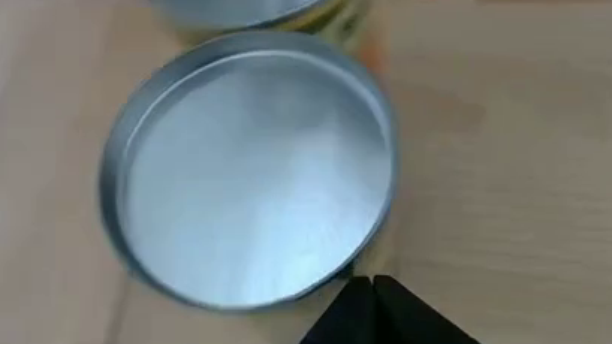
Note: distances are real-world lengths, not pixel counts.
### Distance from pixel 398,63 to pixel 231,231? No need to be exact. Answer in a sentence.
That's roughly 141 millimetres.

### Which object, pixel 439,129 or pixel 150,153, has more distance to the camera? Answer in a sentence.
It's pixel 439,129.

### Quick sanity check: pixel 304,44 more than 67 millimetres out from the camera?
Yes.

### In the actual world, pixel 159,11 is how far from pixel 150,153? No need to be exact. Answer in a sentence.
The distance is about 38 millimetres.

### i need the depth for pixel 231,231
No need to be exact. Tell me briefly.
117 millimetres, roughly.

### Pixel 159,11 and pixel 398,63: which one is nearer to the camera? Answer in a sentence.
I'd say pixel 159,11.

